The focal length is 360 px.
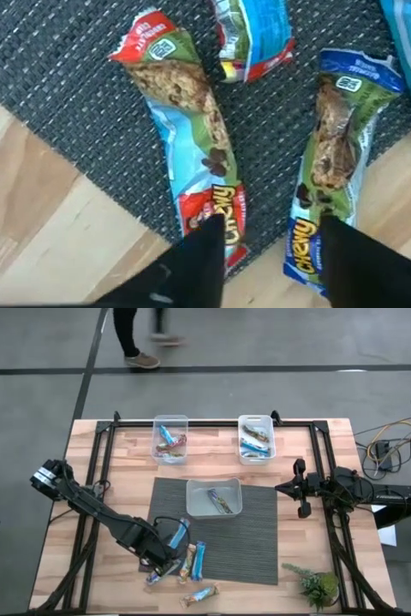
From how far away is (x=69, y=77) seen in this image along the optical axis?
0.572 ft

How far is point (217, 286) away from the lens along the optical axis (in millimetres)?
87

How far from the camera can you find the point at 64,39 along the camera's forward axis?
0.169m

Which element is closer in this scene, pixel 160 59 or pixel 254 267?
pixel 160 59

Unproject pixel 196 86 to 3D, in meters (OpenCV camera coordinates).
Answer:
(-0.003, -0.027, 0.150)

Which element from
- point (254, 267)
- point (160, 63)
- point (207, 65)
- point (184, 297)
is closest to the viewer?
point (184, 297)

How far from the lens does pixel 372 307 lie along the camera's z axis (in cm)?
6.7

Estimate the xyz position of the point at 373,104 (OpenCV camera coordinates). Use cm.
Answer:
(7.4, -2.2, 15.2)

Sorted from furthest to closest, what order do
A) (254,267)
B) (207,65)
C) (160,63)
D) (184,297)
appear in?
(254,267) > (207,65) > (160,63) > (184,297)

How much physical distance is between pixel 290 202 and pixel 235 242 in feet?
0.131

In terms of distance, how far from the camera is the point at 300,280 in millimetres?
195

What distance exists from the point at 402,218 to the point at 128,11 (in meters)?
0.184

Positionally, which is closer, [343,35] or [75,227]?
[343,35]

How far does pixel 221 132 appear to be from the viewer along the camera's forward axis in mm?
159

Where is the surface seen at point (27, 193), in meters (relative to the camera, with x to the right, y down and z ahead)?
(-0.091, 0.020, 0.193)

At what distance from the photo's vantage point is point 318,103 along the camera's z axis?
170 mm

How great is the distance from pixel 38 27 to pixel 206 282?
14.6 centimetres

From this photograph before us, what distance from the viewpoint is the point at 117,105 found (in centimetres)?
17.9

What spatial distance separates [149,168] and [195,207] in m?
0.033

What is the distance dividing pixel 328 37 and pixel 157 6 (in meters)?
0.081

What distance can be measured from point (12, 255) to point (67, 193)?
50 millimetres

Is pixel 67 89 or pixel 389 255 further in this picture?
pixel 67 89

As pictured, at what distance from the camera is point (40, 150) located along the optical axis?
186mm
